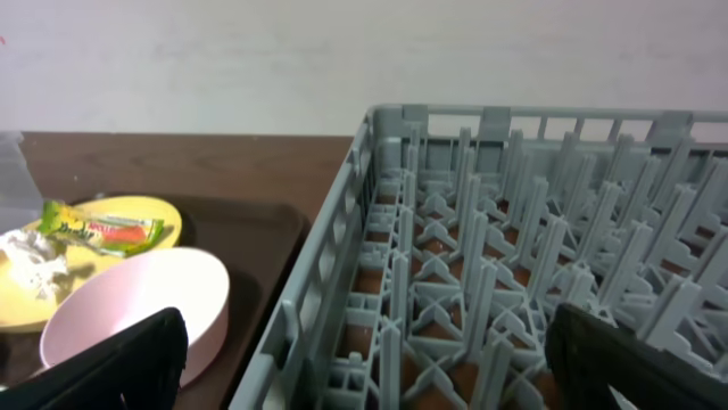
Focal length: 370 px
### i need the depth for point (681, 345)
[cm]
Close to 24.9 centimetres.

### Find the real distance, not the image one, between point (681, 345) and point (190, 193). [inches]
20.0 inches

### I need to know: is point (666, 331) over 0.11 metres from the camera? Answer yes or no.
Yes

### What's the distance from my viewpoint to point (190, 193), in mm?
Roughly 478 millimetres.

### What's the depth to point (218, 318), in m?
Its depth is about 0.248 metres.

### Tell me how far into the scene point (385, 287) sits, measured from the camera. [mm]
Point (385, 287) sits about 313 millimetres away.

